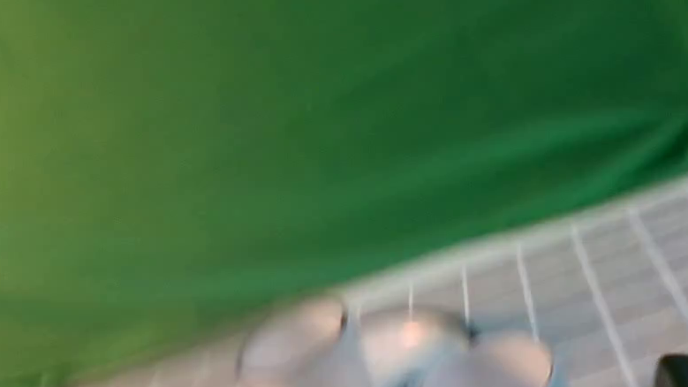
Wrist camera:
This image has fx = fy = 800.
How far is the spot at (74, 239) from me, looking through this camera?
64.9cm

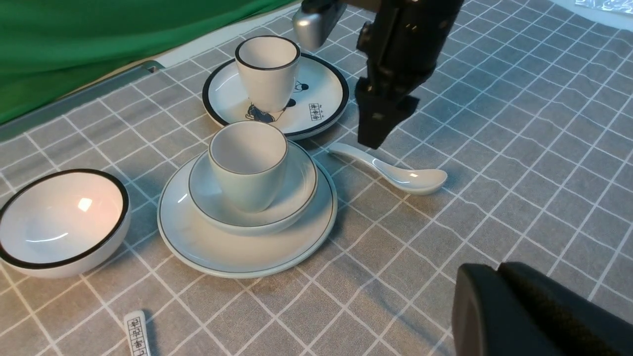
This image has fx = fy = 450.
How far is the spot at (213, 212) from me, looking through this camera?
42.3cm

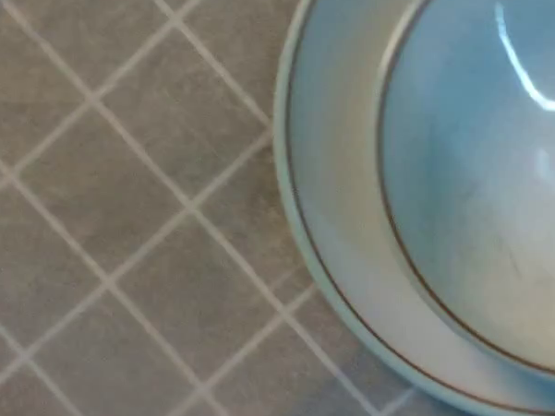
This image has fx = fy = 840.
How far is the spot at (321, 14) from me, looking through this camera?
26.6cm

